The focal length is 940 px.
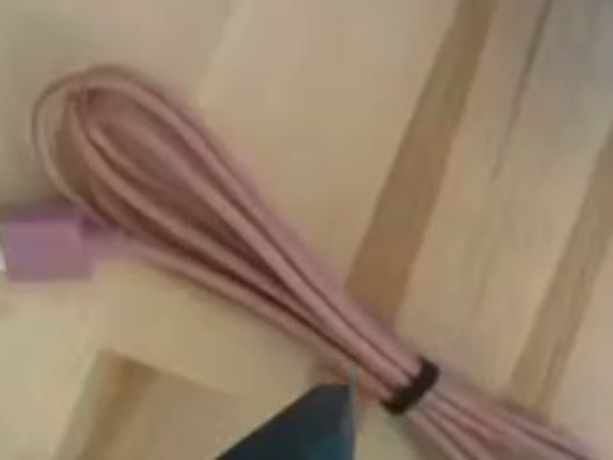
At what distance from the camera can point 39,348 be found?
20.8 centimetres

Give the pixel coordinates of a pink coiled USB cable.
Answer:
(319, 328)

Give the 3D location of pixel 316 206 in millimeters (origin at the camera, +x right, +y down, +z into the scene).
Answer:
(3, -5, 209)

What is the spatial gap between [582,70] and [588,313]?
0.187 feet

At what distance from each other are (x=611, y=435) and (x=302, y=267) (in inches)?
3.38

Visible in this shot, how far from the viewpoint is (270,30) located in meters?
0.206

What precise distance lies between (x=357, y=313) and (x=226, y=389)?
0.033m

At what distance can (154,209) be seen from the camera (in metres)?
0.201

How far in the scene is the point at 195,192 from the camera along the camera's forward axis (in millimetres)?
201

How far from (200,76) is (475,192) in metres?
0.065

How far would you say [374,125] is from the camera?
0.686 ft

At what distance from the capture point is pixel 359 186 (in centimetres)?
21.0

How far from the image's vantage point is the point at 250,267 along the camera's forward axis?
0.203 m

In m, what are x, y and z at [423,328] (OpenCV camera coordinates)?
(0.027, 0.023, 0.213)

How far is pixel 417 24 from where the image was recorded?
0.208 meters
